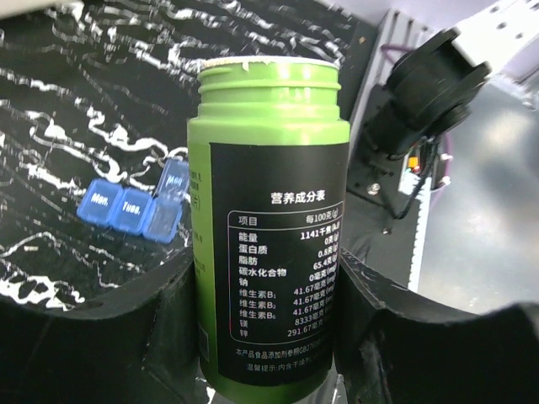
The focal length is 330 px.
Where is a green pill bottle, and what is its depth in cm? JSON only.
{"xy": [268, 136], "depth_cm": 7.9}
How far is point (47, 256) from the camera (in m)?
0.28
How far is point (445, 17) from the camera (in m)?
0.59
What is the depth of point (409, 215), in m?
0.41
